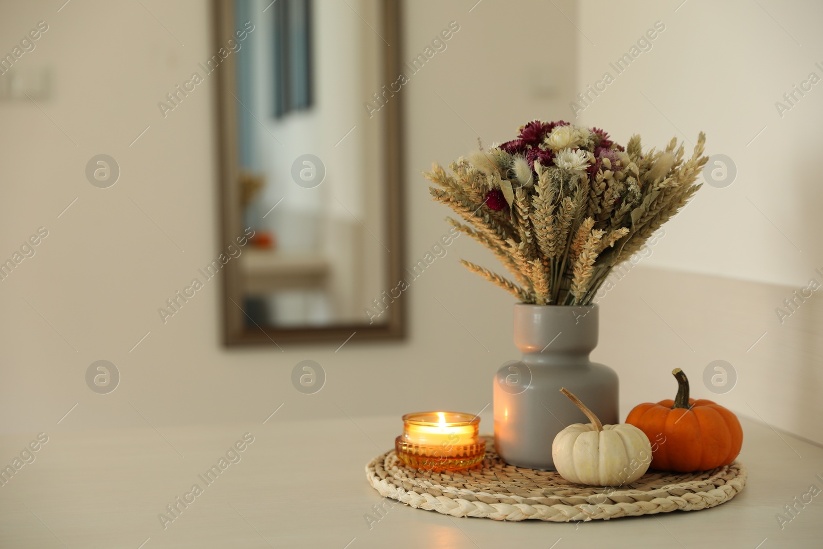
Q1. Report the longest visible dimension of the amber glass candle holder near (440, 440).
A1. Roughly 9 cm.

Q2. How far apart, point to point, are the amber glass candle holder near (440, 440) and the gray ceramic vase near (545, 380)?
A2. Roughly 12 cm.

Q3. Whats the length of the white pumpkin near (600, 451)
A3. Roughly 9 cm.

Q4. Do you know how wide the dried flower bouquet near (563, 204) is?
A4. Roughly 24 cm.

Q5. open gripper how much for the orange pumpkin near (688, 431)?
A5. Roughly 11 cm.

